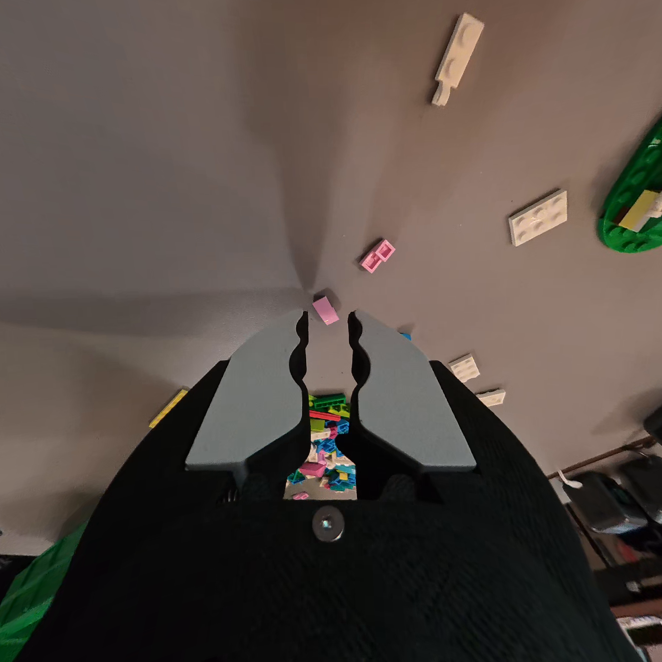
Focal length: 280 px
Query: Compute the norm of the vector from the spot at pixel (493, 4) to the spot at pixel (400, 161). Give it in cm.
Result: ~4.8 centimeters
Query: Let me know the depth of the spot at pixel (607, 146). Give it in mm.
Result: ~119 millimeters
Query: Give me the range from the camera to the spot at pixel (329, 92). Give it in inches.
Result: ~3.8 inches
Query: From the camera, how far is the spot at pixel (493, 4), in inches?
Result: ~3.5 inches
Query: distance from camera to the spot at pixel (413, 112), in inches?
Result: ~4.1 inches
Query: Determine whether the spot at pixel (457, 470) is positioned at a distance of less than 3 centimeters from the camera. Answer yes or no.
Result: No
